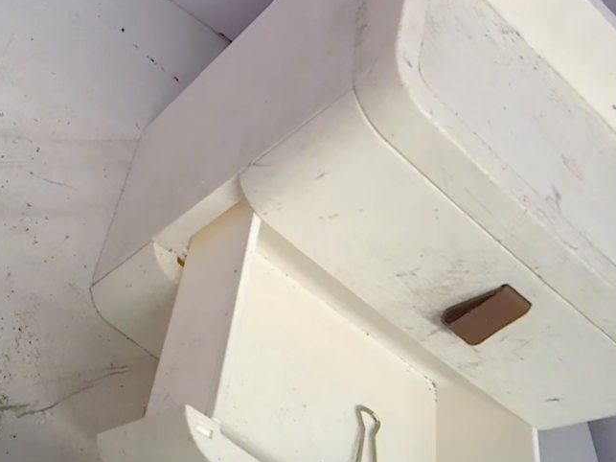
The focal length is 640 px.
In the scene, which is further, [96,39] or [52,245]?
[96,39]

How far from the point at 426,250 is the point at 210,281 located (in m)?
0.109

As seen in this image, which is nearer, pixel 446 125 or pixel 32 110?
pixel 446 125

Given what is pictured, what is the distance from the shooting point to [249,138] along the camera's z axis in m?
0.372

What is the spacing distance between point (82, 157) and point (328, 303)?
0.209 meters

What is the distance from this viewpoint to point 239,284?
32.9cm

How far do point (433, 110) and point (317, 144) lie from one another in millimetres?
51

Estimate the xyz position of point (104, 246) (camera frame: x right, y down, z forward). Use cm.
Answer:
(-14.9, 1.1, 46.2)

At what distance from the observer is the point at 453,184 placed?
32.9cm

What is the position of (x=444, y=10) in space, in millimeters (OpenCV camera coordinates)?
(68, -114, 403)

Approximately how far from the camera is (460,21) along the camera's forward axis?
415 millimetres

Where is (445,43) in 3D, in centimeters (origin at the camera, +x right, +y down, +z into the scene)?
(6.5, -9.2, 38.4)

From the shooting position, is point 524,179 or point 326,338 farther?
point 326,338

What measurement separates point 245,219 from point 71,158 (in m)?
0.190

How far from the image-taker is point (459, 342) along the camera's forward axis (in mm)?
411

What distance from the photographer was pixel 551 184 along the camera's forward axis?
0.398 metres

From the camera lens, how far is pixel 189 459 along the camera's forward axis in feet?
0.930

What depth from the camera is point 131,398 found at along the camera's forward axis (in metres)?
0.428

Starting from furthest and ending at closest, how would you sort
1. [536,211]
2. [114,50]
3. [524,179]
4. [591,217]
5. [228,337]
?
[114,50] → [591,217] → [524,179] → [536,211] → [228,337]

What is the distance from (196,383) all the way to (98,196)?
220 millimetres

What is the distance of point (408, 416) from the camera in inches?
19.64

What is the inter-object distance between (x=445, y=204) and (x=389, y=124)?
0.050 metres

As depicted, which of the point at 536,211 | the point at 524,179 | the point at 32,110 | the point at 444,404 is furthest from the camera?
the point at 444,404
